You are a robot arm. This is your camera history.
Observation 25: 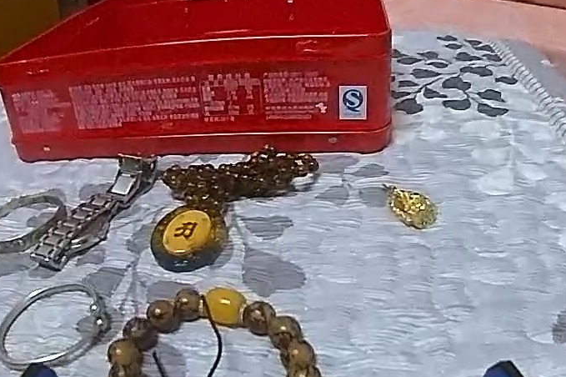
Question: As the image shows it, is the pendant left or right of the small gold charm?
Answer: left

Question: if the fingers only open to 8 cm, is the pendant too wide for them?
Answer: no

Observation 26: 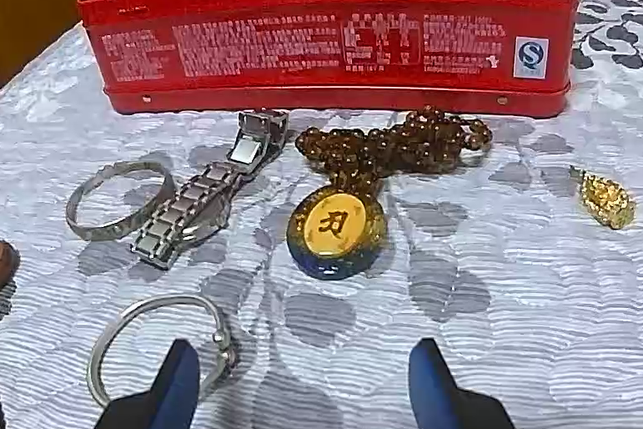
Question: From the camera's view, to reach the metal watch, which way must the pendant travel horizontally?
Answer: left

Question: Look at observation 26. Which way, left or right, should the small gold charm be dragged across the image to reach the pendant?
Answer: left

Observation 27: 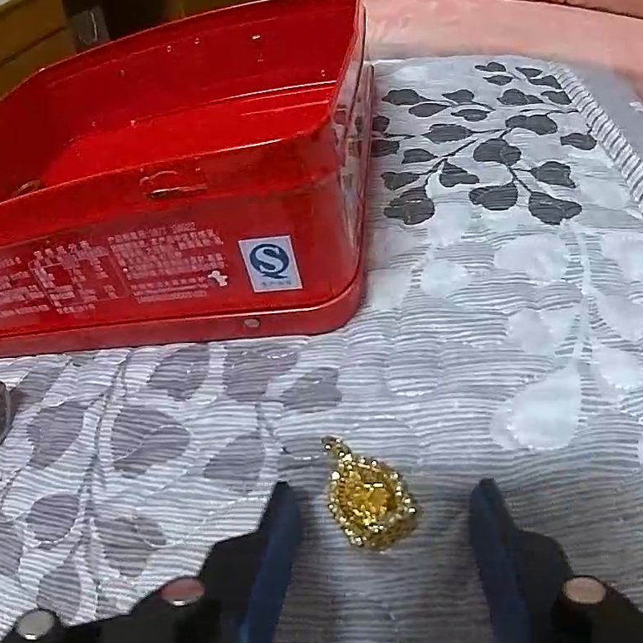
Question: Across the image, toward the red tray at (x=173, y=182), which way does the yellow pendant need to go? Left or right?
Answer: left

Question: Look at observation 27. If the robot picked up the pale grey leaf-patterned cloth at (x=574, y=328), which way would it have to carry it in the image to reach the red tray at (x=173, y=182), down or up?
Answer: up

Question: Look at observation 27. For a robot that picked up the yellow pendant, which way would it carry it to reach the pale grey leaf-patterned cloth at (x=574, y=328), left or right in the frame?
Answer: right

